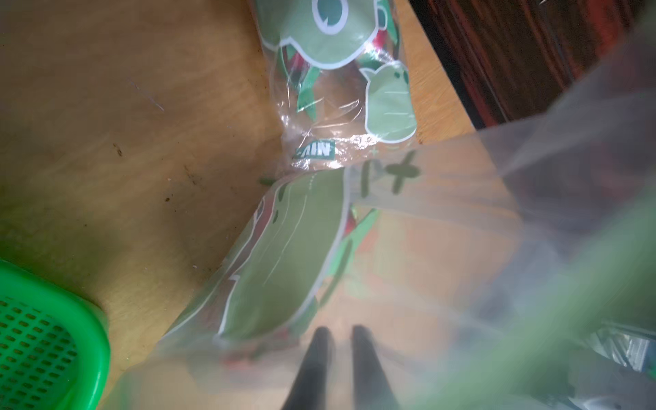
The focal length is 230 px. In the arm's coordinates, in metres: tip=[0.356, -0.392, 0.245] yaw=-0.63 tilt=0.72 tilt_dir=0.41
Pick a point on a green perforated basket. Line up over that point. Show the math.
Green perforated basket: at (67, 370)
Spot straight below the gripper: (265, 272)
Offset right in the image ~ -0.181 m
Offset up in the image ~ -0.075 m
Image right, in the arm's axes = (cos(yaw), sin(yaw)) = (cos(-0.63), sin(-0.63)) = (0.808, -0.589)
Image up, in the arm's axes = (-sin(yaw), cos(yaw)) = (0.589, 0.808)
Move = offset right * image right + offset up * image up = -0.181 * (0.808, -0.589) + (-0.075) * (0.589, 0.808) = (-0.190, 0.046) m
New position = tip + move = (0.356, -0.392) + (-0.190, 0.046) = (0.166, -0.346) m
Length of the move = sqrt((-0.190)**2 + 0.046**2) = 0.195 m
Lined up before moving (within 0.02 m)? 0.195 >= 0.02, so no
